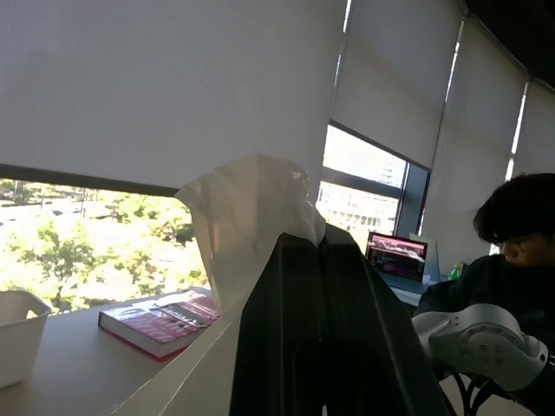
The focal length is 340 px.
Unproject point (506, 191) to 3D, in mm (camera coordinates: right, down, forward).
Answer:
(596, -47, 878)

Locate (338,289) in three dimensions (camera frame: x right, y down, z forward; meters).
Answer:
(0.012, 0.015, 0.066)

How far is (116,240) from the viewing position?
3.295 ft

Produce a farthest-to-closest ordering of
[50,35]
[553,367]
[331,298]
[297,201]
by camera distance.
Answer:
1. [50,35]
2. [553,367]
3. [297,201]
4. [331,298]

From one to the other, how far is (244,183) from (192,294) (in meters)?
0.742

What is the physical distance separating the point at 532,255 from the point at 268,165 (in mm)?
1005

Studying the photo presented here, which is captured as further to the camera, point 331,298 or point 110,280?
point 110,280

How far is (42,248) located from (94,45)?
0.539 metres

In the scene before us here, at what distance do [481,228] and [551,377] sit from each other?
0.654 metres

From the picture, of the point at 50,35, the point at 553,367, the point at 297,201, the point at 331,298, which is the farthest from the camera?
the point at 50,35

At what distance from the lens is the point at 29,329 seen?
437 mm

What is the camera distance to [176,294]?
795 millimetres

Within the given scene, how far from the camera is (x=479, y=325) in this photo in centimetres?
31.6

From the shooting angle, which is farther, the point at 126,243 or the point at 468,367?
the point at 126,243

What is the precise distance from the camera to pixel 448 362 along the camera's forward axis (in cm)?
34.1

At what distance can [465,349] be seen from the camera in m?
0.325

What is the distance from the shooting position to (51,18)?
2.498 ft

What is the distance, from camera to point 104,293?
1.012 meters

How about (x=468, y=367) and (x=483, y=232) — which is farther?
(x=483, y=232)

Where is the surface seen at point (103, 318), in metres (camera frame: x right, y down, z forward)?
(-0.326, 0.205, 0.638)

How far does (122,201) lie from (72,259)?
0.685 feet

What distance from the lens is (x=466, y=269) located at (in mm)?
958

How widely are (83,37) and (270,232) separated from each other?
0.936 metres
